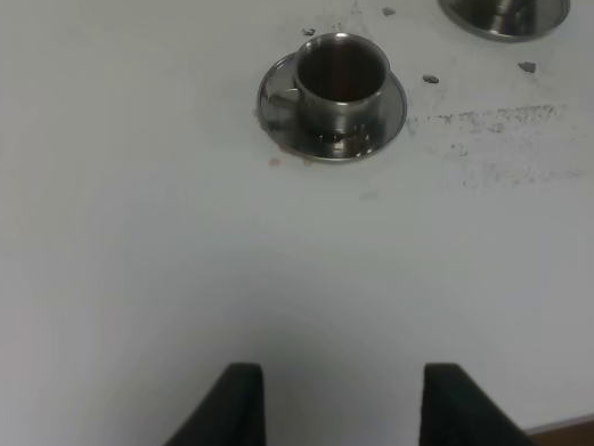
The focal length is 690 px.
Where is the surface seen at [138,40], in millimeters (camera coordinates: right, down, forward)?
(-107, -124, 476)

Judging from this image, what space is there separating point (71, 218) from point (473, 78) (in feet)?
0.899

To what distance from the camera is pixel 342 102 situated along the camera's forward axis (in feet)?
1.295

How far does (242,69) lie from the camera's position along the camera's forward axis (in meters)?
0.466

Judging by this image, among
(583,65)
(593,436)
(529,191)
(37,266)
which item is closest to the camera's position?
(593,436)

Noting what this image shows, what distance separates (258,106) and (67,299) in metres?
0.165

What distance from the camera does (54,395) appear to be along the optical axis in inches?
13.66

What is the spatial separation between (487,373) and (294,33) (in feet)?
0.872

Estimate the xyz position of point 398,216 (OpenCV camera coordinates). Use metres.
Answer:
(0.060, -0.004, 0.407)

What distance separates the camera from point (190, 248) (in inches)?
15.45

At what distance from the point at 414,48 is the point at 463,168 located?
0.346ft

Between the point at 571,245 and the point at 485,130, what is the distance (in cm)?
9.4

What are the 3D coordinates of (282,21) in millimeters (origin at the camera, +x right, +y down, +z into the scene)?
(-10, -143, 491)

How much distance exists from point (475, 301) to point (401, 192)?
0.081 m

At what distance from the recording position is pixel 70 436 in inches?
13.26

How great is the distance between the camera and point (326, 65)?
42.6 centimetres

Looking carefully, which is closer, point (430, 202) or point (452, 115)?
point (430, 202)

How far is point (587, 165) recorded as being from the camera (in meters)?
0.430

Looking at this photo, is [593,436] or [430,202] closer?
[593,436]

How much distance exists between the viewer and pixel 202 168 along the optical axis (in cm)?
42.2

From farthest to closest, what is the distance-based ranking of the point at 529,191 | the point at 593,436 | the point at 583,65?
the point at 583,65, the point at 529,191, the point at 593,436

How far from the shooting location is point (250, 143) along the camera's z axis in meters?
0.433
